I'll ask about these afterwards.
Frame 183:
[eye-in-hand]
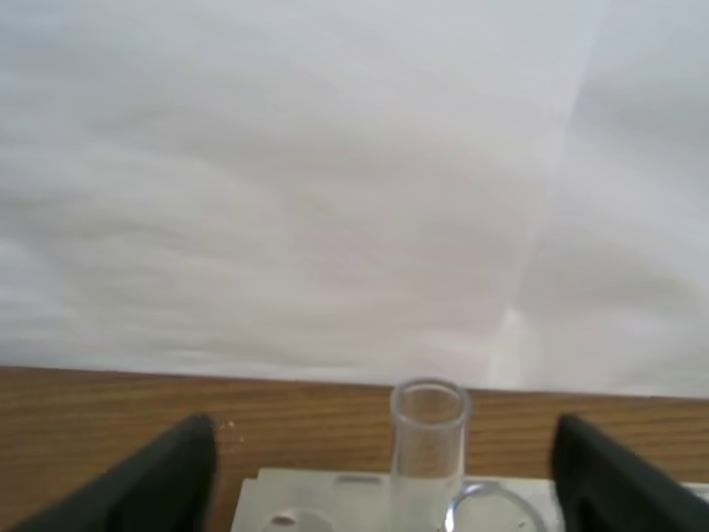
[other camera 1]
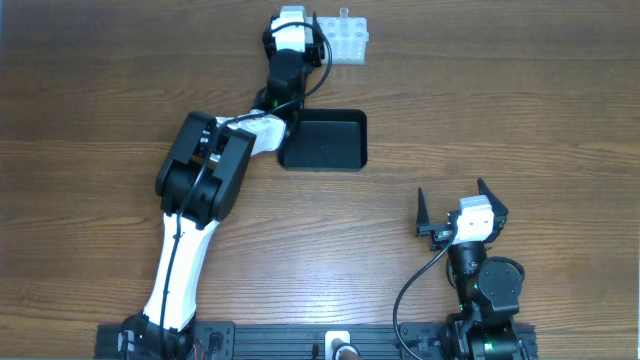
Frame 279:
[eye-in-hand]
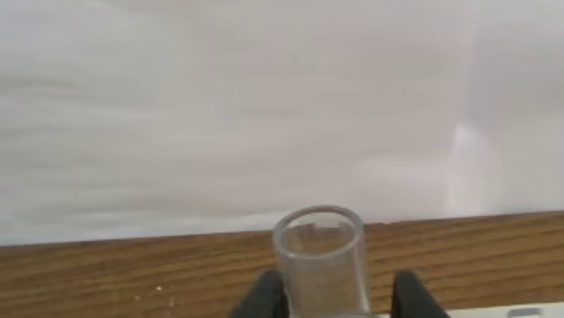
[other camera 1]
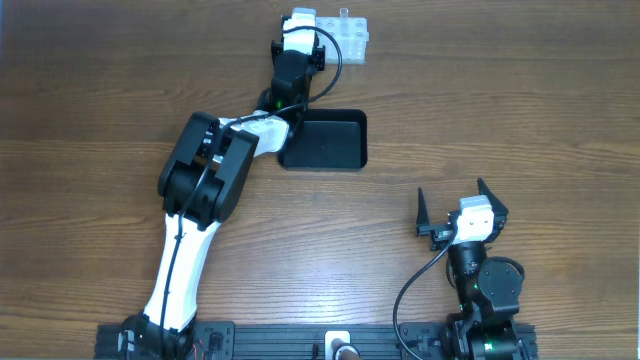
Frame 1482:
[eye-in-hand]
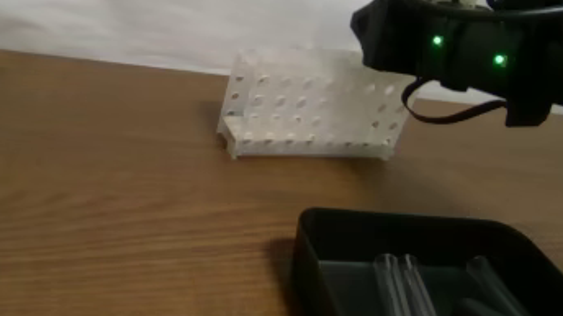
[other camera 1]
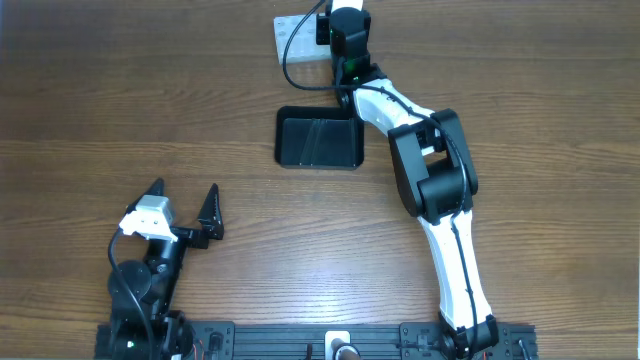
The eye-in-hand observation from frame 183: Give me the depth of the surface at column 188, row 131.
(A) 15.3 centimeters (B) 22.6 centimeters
(B) 22.6 centimeters
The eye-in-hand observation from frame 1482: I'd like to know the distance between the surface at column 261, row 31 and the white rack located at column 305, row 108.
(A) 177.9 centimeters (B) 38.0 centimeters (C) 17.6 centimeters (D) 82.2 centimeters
(C) 17.6 centimeters
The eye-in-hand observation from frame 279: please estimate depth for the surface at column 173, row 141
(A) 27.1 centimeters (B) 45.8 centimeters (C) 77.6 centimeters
(A) 27.1 centimeters
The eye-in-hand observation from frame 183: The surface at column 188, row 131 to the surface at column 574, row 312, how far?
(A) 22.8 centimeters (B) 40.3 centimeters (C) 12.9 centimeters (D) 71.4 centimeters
(A) 22.8 centimeters
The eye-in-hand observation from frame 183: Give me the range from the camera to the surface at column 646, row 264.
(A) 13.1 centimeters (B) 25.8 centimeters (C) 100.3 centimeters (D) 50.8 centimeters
(B) 25.8 centimeters
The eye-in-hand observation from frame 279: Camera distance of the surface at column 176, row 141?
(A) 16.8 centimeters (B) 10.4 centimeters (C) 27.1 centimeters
(C) 27.1 centimeters
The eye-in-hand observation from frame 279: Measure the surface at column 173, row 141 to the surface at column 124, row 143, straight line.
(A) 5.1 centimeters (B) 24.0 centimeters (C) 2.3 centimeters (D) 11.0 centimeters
(C) 2.3 centimeters
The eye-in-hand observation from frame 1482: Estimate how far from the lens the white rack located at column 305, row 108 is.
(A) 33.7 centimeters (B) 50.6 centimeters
(B) 50.6 centimeters
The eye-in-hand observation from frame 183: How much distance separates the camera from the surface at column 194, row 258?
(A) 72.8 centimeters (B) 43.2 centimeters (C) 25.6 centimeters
(C) 25.6 centimeters
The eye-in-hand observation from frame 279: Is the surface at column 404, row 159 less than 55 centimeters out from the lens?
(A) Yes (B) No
(A) Yes
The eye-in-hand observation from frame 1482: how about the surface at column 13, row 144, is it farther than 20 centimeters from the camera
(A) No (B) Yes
(B) Yes
